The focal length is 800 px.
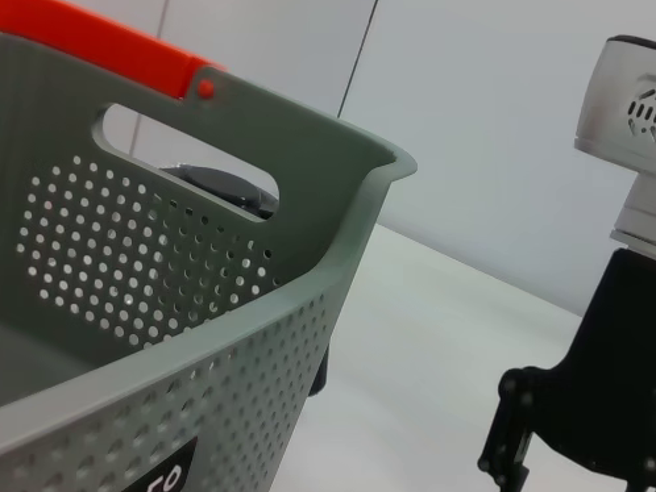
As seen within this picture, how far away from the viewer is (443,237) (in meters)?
0.929

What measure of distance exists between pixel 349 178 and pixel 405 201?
1.914 ft

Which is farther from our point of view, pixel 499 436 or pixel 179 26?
pixel 179 26

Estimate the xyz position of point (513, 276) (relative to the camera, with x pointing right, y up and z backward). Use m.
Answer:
(0.211, -0.035, -0.908)

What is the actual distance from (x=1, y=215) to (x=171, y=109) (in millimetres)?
119

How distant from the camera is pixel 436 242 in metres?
0.934

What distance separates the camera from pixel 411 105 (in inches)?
35.72

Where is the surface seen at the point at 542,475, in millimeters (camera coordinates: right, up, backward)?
(140, -151, -520)

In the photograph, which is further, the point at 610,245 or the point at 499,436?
the point at 610,245

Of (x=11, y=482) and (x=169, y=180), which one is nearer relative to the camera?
(x=11, y=482)

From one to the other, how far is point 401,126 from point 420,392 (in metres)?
0.422

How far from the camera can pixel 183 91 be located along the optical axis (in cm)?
40.0

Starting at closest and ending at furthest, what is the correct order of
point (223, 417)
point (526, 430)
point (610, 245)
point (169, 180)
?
point (223, 417)
point (526, 430)
point (169, 180)
point (610, 245)

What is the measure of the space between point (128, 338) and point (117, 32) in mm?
158

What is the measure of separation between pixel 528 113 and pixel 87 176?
1.833ft

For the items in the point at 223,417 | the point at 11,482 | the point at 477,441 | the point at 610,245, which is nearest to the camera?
the point at 11,482

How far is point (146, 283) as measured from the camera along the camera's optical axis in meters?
0.425

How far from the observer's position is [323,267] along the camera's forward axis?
287 millimetres

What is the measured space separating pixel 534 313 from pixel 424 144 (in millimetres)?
233

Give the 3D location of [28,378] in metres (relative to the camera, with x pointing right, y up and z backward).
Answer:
(-0.159, -0.071, -0.433)

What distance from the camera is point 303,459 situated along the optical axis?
1.481 ft

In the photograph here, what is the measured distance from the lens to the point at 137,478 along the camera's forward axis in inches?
8.77

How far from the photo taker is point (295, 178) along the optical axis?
0.377m
